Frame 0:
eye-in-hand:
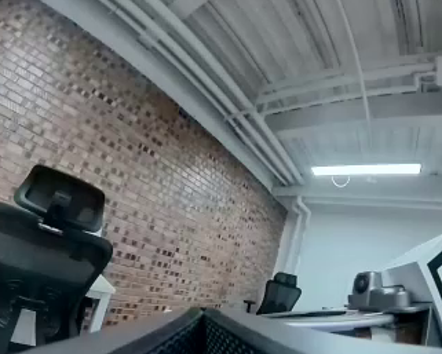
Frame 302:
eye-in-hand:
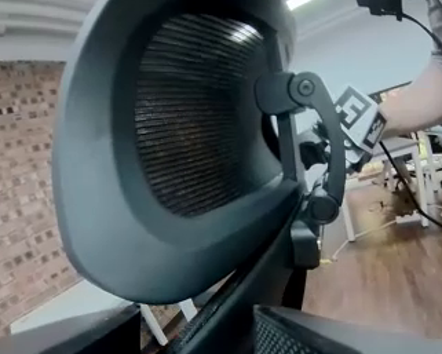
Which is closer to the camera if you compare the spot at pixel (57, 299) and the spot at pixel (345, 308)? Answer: The spot at pixel (57, 299).
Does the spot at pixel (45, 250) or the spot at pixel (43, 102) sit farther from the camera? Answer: The spot at pixel (43, 102).
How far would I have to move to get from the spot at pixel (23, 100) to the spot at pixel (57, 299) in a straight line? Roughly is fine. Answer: 1.3 m.
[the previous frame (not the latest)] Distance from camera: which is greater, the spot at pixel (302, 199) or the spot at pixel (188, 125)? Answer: The spot at pixel (302, 199).
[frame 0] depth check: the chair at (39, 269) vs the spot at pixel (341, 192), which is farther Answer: The spot at pixel (341, 192).
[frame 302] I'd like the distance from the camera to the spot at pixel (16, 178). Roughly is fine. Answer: 0.9 m.
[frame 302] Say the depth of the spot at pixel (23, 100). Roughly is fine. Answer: 1.0 m.
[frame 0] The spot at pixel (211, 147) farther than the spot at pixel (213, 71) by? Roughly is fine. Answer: 0.4 m.
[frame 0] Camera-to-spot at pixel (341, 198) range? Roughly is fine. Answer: 2.8 m.
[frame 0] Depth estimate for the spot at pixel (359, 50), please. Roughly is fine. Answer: 1.5 m.
